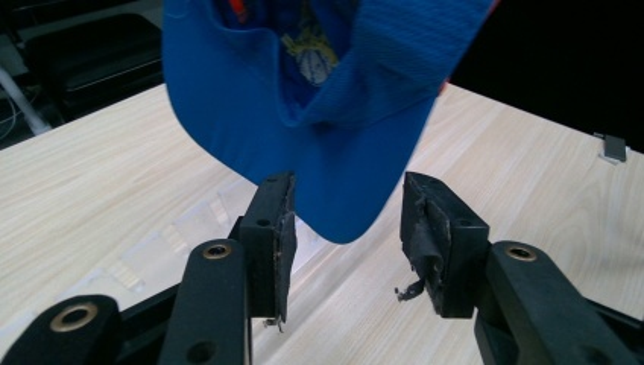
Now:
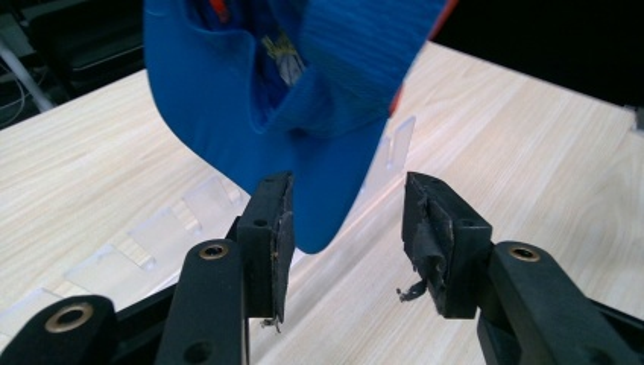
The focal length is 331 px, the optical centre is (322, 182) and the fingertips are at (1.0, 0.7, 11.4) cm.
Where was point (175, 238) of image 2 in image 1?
[164, 260]
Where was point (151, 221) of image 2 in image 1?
[141, 245]
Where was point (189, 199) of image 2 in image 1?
[178, 223]
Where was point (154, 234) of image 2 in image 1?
[143, 257]
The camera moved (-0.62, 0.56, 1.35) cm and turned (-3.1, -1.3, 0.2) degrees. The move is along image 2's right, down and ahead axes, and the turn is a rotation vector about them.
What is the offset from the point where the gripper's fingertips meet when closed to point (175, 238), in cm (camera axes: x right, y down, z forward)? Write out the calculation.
Match in image 1: (164, 260)
Lens distortion: small
Corrected for the turn = (164, 260) rotated by (3.1, 1.3, -0.2) degrees = (175, 241)
Shift in y = 241 − 238 = 3 px, too small to triangulate
Estimated depth ≈ 23.4 cm
Right of the camera = (x − centre x) × depth ÷ focal length = (175 − 322) × 23.4 ÷ 331 = -10.4 cm
Down from the camera = (y − centre y) × depth ÷ focal length = (238 − 182) × 23.4 ÷ 331 = 4.0 cm
From the fingertips = (right, down, depth) − fingertips = (-10.4, 4.0, 23.4) − (1.0, 0.7, 11.4) = (-11.4, 3.3, 12.0) cm
Between the fingers? no
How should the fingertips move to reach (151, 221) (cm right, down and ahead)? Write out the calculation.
Match in image 1: (141, 245)
Lens distortion: small
Corrected for the turn = (141, 245) rotated by (3.1, 1.3, -0.2) degrees = (152, 227)
Shift in y = 227 − 221 = 6 px, too small to triangulate
Estimated depth ≈ 21.1 cm
Right of the camera = (x − centre x) × depth ÷ focal length = (151 − 322) × 21.1 ÷ 331 = -10.9 cm
Down from the camera = (y − centre y) × depth ÷ focal length = (221 − 182) × 21.1 ÷ 331 = 2.5 cm
From the fingertips = (right, down, depth) − fingertips = (-10.9, 2.5, 21.1) − (1.0, 0.7, 11.4) = (-11.9, 1.8, 9.7) cm
Between the fingers? no
